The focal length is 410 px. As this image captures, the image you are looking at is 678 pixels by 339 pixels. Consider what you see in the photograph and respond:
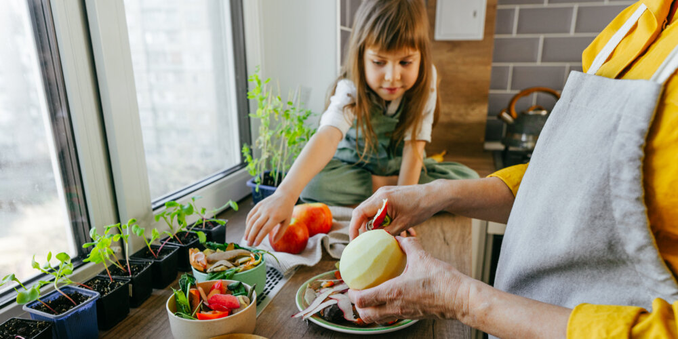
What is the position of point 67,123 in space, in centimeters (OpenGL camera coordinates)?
(-52, 9, -78)

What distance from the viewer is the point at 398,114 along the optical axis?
4.26ft

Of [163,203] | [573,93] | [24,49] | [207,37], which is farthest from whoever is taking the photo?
[207,37]

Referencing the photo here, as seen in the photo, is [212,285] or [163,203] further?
[163,203]

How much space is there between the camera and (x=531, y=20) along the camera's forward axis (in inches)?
76.3

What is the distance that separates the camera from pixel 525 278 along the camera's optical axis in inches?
24.1

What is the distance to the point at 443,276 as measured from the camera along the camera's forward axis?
21.5 inches

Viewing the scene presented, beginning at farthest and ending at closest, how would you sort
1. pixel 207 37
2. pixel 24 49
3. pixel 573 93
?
1. pixel 207 37
2. pixel 24 49
3. pixel 573 93

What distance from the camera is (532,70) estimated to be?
2.01 m

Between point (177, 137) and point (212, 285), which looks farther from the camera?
point (177, 137)

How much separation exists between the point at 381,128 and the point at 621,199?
857 mm

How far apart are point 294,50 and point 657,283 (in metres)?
1.28

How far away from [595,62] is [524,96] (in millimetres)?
1471

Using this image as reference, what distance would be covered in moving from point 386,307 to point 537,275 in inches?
8.8

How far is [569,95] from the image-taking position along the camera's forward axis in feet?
1.94

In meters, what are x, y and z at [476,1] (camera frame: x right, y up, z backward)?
(0.61, 0.74, -1.82)

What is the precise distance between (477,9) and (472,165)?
70 centimetres

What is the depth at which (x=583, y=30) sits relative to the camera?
190 centimetres

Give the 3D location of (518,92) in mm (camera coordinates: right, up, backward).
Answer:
(895, 384, -2049)

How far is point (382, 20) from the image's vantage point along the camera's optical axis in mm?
1095

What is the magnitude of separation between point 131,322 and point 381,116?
2.85ft

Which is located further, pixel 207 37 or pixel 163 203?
pixel 207 37

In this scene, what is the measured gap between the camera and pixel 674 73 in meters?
0.47
